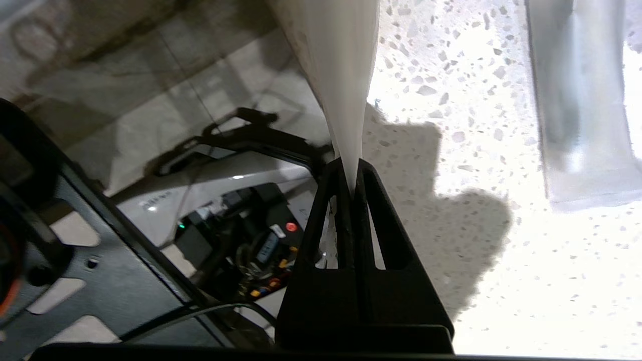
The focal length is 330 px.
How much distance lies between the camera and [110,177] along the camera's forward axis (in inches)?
42.02

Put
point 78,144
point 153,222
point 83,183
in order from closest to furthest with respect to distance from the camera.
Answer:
point 83,183, point 153,222, point 78,144

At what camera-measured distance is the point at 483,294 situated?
182mm

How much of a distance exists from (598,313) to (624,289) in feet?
0.064

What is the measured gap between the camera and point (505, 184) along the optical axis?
6.21 inches

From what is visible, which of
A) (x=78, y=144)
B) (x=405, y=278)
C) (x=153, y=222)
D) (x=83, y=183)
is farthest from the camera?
(x=78, y=144)

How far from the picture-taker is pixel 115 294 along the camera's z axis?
0.657 feet

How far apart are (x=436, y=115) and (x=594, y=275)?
13.1 centimetres

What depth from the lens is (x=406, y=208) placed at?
163 millimetres

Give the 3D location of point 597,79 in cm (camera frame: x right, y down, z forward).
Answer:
(10.6, -4.0, 12.3)

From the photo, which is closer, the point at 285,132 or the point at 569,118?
the point at 569,118

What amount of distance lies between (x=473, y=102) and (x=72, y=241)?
0.746 feet

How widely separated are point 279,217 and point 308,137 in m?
0.306

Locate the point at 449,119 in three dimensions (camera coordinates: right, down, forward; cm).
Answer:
(5.8, -3.0, 14.6)

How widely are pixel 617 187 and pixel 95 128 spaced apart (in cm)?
121.8

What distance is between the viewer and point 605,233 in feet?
0.548

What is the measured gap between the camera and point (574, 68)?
0.410ft

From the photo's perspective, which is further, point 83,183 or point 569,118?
point 83,183

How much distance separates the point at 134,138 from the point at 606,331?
1.159m

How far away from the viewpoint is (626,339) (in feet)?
0.637

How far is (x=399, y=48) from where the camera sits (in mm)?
134

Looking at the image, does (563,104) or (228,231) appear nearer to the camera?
(563,104)

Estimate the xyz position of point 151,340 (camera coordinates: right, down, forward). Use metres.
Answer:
(-0.112, 0.102, 0.212)
